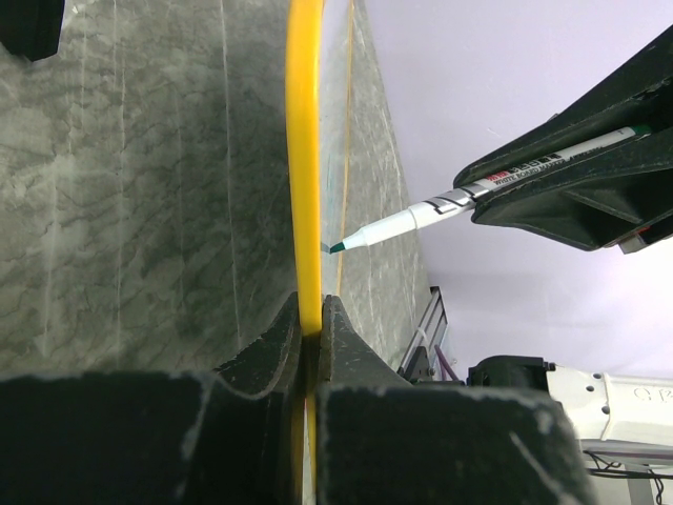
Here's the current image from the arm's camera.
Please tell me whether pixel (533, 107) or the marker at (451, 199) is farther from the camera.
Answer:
pixel (533, 107)
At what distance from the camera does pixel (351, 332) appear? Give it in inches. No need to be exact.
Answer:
4
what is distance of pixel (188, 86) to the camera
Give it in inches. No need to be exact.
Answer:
9
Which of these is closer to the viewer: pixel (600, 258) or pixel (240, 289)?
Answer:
pixel (240, 289)
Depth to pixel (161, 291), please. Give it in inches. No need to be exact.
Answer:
8
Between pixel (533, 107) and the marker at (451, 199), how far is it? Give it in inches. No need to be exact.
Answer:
22
